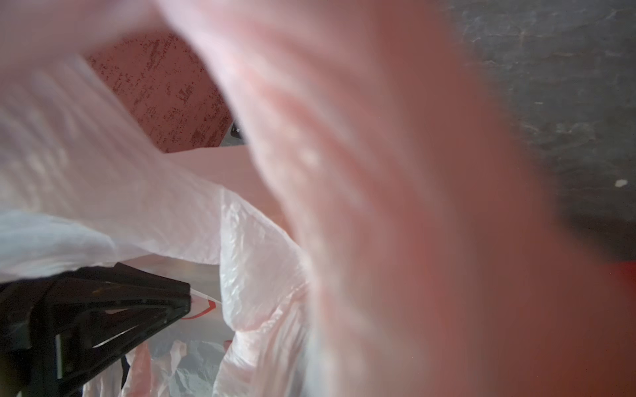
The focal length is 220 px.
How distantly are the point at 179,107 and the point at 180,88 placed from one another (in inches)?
1.67

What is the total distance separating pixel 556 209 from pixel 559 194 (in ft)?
0.05

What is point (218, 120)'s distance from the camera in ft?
2.09

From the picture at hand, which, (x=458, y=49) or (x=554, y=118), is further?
(x=458, y=49)

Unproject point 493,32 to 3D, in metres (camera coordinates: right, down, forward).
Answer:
(0.235, -0.197, 0.292)

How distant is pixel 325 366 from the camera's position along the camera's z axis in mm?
64

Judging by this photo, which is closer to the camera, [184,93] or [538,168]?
[538,168]

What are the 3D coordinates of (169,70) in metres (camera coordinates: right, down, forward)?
(-0.338, -0.268, 0.523)

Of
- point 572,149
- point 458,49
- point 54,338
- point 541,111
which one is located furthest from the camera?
point 458,49

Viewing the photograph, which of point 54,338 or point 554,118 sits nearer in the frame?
point 54,338

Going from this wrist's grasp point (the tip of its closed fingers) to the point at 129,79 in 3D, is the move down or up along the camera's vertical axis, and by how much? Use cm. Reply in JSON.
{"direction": "up", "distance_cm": 27.8}

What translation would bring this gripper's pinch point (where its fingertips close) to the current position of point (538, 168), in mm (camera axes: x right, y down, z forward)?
(222, -73, 125)

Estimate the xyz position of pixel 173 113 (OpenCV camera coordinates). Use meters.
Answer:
(-0.348, -0.185, 0.553)

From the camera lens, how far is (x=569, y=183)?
0.20 metres

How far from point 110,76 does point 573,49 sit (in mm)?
731

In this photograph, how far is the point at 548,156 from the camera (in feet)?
0.72

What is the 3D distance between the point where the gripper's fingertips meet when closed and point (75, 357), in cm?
15.0

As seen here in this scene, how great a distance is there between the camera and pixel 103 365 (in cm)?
14.2

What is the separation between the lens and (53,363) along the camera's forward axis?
123 mm

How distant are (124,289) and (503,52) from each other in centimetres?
44.0

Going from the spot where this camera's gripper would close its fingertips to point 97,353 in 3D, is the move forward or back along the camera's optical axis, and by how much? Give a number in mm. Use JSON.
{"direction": "forward", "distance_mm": 46}

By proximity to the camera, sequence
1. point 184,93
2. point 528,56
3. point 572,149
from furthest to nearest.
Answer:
1. point 184,93
2. point 528,56
3. point 572,149

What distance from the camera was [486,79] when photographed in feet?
0.91

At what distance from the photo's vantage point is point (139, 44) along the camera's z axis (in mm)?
473

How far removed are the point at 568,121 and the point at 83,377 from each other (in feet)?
1.43

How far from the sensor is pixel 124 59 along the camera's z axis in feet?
1.52
